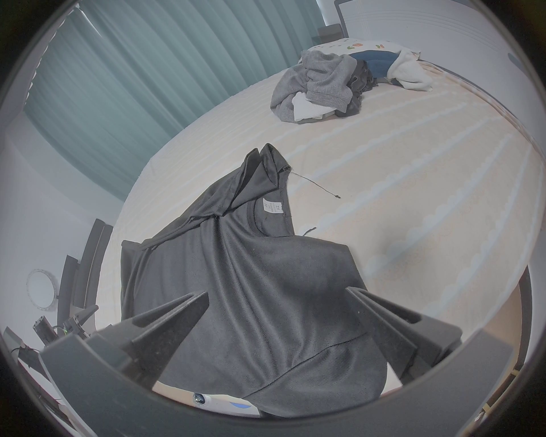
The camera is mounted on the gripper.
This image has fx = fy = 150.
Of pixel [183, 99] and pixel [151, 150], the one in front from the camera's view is pixel [183, 99].
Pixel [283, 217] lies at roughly 0.202 meters from the camera.
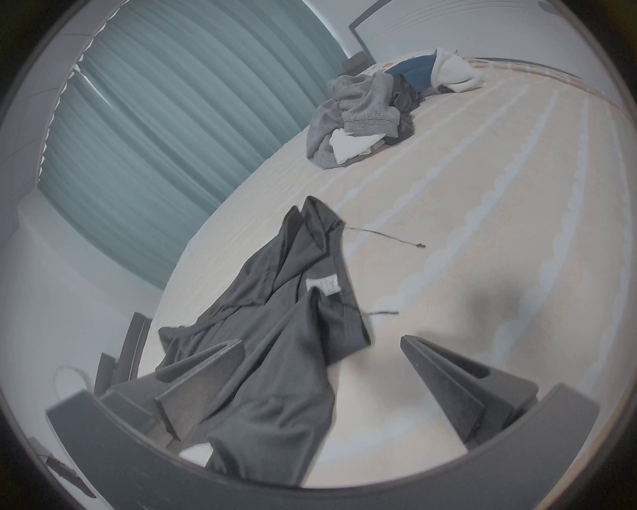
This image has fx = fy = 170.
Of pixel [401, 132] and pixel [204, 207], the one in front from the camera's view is pixel [401, 132].
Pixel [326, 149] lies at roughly 0.313 meters from the camera.
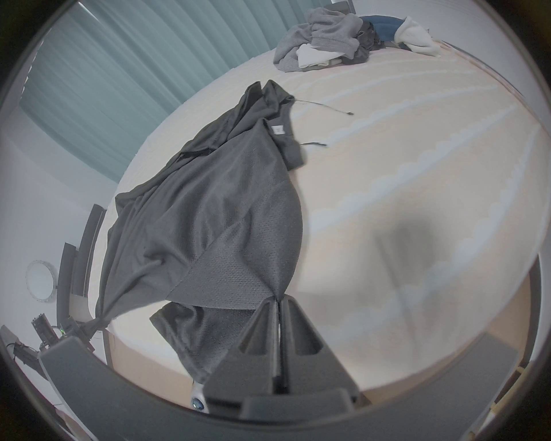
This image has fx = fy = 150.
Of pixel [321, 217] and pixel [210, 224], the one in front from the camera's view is pixel [321, 217].
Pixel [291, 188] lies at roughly 0.118 meters from the camera.
